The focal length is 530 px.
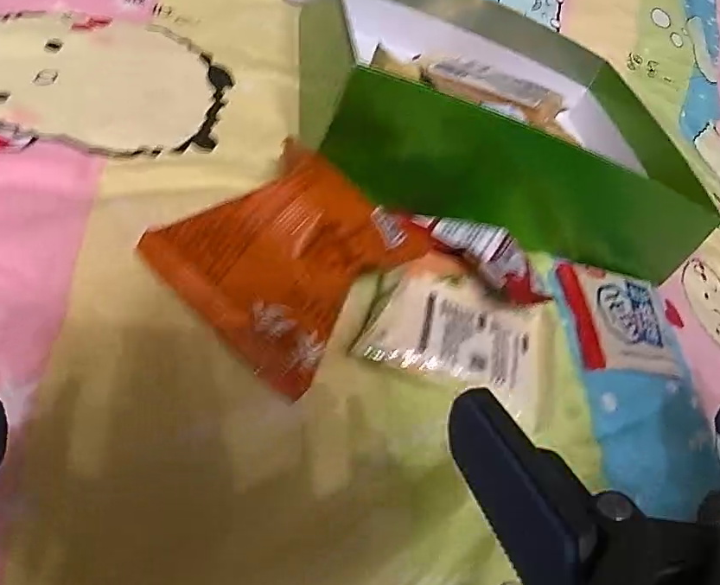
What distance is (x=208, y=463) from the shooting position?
0.155 m

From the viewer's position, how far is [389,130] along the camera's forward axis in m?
0.218

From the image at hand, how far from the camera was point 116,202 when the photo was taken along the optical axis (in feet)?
0.620

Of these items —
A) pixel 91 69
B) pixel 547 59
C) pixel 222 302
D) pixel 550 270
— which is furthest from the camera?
pixel 547 59

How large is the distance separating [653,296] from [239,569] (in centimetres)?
29.0

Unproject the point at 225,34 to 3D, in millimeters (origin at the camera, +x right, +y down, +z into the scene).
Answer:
(-80, -163, 298)

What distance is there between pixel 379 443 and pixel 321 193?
91mm

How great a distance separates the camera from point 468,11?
1.180ft

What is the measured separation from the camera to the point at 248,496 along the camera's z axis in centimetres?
15.4

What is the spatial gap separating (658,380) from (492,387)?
6.07 inches

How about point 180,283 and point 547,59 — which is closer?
point 180,283

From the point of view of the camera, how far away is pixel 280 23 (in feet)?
1.103

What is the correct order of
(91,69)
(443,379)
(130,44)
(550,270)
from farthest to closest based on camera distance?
1. (550,270)
2. (130,44)
3. (91,69)
4. (443,379)

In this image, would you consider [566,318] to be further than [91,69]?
Yes

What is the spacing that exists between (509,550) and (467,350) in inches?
4.86

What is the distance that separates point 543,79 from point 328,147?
28.3 cm

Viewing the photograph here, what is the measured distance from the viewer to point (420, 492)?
0.180 metres

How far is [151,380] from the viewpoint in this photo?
16.2 cm

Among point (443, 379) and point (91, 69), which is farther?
point (91, 69)

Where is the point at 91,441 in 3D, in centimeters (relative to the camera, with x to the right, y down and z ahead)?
(-7.8, 4.7, 14.0)

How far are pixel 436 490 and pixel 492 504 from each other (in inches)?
3.70

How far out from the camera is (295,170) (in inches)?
7.20

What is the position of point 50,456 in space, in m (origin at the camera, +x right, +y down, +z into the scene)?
(-0.087, 0.051, 0.131)
